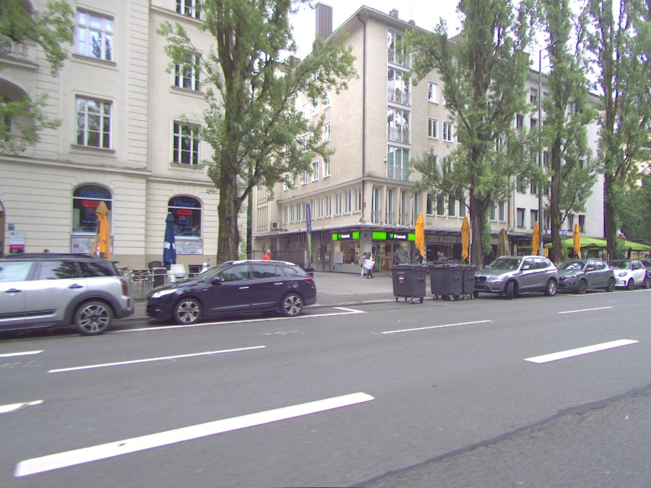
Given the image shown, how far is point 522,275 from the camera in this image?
1625 centimetres

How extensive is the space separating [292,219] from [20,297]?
3054cm

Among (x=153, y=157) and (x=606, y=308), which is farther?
(x=153, y=157)

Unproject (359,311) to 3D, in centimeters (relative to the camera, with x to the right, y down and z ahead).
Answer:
(93, 178, 1097)

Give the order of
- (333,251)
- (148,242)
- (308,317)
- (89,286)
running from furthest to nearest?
(333,251) > (148,242) > (308,317) > (89,286)

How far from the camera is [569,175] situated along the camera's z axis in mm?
27900

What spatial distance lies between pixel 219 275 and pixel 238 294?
68 centimetres

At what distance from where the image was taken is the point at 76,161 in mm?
18094

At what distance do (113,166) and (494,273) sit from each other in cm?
1754

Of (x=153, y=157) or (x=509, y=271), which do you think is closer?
(x=509, y=271)

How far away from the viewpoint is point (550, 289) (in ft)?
56.3

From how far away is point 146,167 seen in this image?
1958cm

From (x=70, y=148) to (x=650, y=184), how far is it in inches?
1700

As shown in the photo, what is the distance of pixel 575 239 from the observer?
29.8 meters

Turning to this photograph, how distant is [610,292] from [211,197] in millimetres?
19751

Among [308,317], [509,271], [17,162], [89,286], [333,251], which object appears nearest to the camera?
[89,286]

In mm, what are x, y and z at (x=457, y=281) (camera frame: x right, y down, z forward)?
(5001, 1380, 15238)

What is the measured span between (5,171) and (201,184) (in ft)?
28.4

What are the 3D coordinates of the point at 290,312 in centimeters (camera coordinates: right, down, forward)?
(-93, 176, 1064)

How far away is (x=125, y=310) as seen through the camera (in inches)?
332

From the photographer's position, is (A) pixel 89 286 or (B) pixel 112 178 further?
(B) pixel 112 178

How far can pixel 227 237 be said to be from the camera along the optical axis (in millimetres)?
15405

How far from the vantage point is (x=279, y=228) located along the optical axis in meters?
38.3
